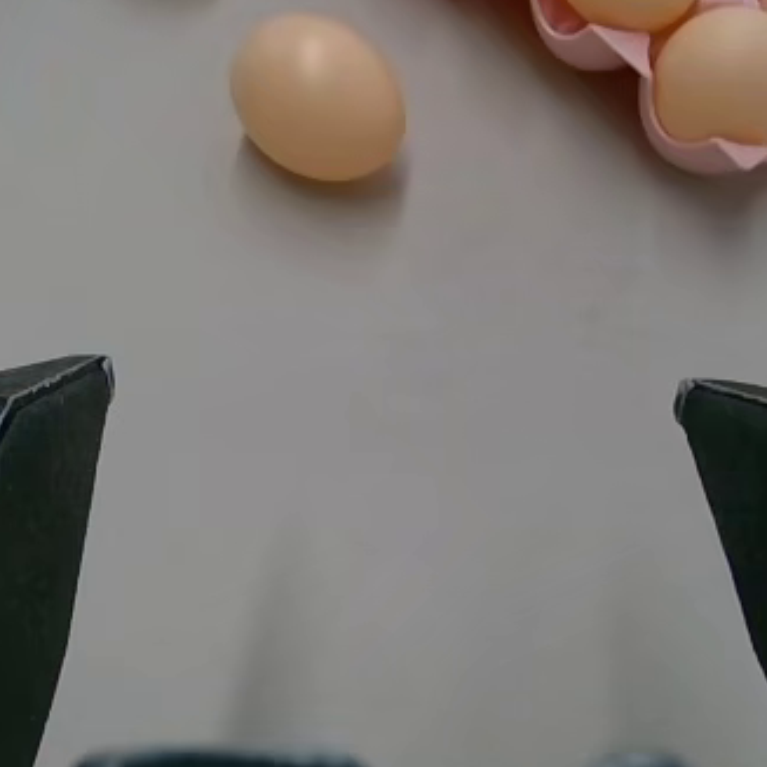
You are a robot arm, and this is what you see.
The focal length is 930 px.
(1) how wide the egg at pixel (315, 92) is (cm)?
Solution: Roughly 4.7 cm.
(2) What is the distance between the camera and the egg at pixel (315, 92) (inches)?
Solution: Roughly 8.9 in.
